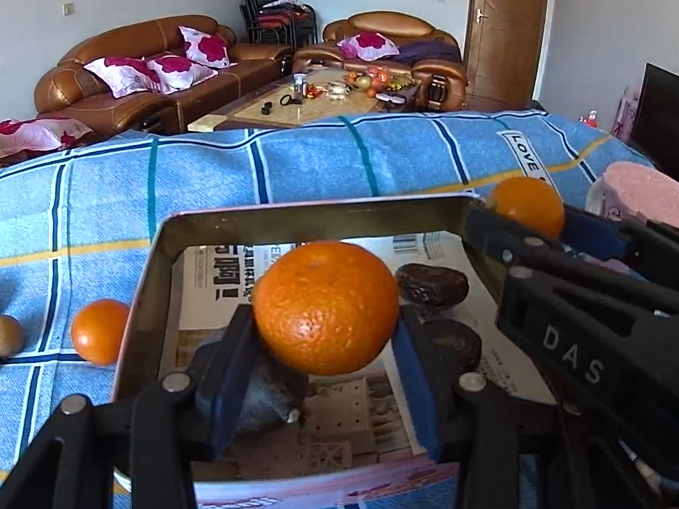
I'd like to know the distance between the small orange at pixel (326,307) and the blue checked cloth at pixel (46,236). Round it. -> Roughly 0.23 m
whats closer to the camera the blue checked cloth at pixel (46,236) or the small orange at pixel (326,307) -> The small orange
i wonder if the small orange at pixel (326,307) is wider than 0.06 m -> No
